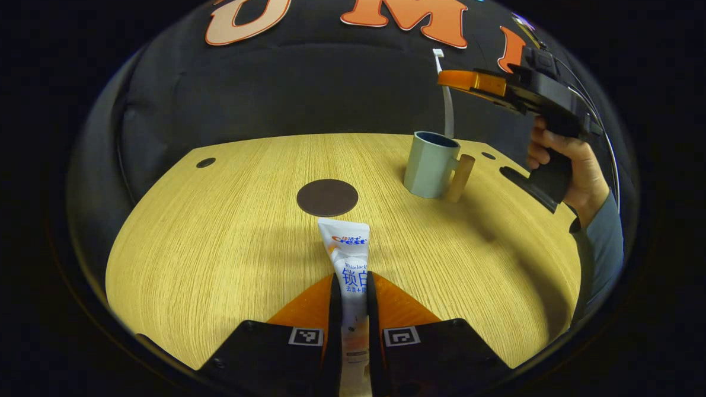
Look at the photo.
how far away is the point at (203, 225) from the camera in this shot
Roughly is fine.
229 millimeters
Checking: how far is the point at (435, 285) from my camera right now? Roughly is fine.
178 millimeters
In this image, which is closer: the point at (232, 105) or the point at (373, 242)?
the point at (373, 242)
